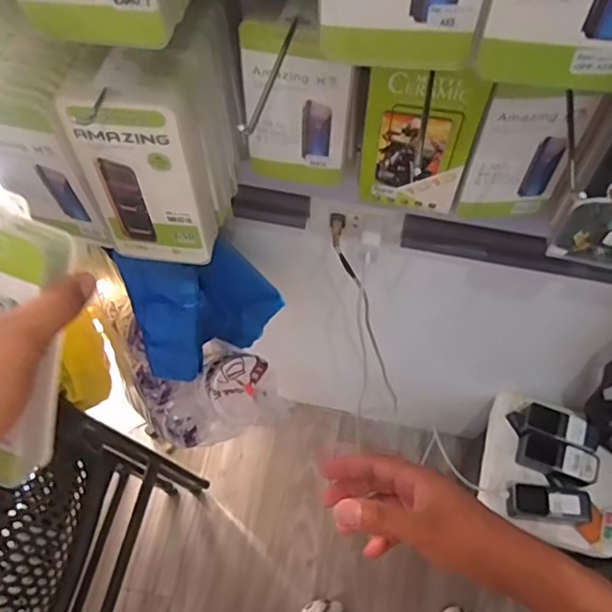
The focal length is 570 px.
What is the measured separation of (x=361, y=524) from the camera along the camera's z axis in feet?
1.379

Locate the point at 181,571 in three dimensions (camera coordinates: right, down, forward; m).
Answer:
(-0.281, 0.596, 1.284)

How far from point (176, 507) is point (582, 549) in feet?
2.793

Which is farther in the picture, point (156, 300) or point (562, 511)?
point (562, 511)

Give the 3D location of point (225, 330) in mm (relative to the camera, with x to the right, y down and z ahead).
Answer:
(-111, 34, 782)

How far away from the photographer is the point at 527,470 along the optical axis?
3.441 feet

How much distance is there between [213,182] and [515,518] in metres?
0.842

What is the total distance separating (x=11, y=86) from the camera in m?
0.386

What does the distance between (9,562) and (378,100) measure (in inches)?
28.63

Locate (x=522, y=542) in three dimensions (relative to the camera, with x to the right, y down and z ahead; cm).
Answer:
(14.9, 16.3, 39.3)

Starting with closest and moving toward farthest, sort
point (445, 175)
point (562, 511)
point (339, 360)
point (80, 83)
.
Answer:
1. point (80, 83)
2. point (445, 175)
3. point (562, 511)
4. point (339, 360)

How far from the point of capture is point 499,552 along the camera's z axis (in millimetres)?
389

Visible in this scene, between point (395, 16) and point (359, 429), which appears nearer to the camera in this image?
point (395, 16)

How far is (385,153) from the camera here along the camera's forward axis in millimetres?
486

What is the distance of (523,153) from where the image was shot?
1.547ft

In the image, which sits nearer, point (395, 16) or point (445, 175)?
point (395, 16)

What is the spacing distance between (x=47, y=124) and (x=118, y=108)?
5.6 cm

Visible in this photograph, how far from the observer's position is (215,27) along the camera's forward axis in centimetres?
43.1

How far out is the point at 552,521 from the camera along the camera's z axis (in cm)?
100.7

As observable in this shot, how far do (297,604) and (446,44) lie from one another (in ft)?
4.003

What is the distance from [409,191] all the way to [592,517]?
80.1cm

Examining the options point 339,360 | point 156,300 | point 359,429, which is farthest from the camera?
point 359,429

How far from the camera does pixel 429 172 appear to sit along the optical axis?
0.497m
